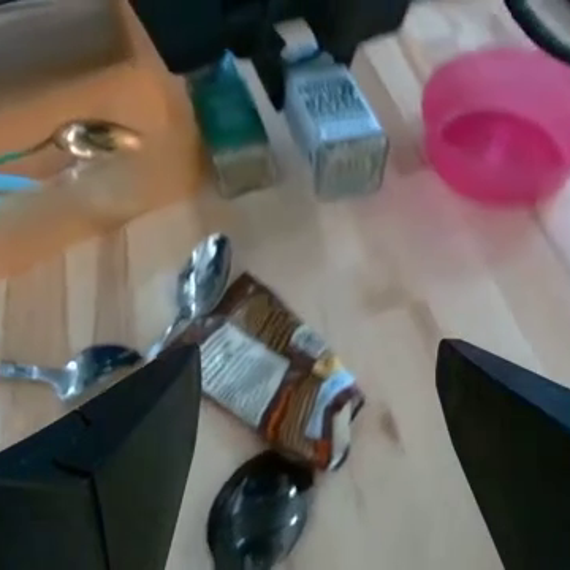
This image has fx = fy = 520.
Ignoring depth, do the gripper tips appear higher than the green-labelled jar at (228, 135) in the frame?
no
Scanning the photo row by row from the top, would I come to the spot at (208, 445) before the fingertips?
no
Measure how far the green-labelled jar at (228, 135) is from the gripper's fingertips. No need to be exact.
26 centimetres
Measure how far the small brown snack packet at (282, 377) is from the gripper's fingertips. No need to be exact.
17 centimetres
